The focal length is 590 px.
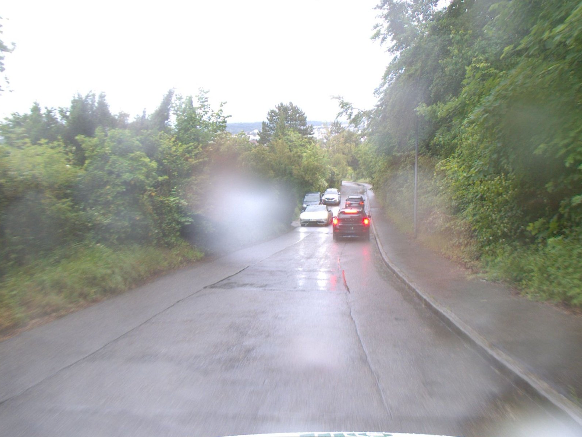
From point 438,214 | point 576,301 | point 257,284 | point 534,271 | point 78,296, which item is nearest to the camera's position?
point 576,301

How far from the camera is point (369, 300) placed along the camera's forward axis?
973 cm

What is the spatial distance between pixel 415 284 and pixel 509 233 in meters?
2.90

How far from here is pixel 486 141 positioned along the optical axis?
1184cm

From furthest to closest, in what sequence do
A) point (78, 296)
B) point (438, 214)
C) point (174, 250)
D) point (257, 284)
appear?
1. point (438, 214)
2. point (174, 250)
3. point (257, 284)
4. point (78, 296)

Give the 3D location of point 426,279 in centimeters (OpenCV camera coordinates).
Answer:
(264, 113, 1136)

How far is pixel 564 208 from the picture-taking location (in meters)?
9.66

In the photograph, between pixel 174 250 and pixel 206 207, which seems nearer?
pixel 174 250

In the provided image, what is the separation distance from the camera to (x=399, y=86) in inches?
941

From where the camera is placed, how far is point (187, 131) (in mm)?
19237

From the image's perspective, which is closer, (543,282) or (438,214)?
(543,282)

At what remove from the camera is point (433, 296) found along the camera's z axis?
943 centimetres

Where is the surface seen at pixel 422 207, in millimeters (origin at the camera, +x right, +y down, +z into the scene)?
(5644, -463, 24925)

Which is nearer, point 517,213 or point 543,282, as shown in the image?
point 543,282

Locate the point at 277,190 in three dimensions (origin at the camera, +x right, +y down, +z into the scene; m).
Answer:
(-0.70, -1.39, 30.95)

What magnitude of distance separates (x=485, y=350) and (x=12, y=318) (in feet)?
18.3

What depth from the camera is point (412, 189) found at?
29.5m

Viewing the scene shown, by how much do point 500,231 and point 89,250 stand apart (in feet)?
26.5

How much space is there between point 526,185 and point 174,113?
11728mm

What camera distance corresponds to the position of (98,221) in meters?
11.3

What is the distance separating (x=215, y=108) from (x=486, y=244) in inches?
421

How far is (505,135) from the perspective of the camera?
9.77 m

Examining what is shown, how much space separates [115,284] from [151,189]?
15.7ft
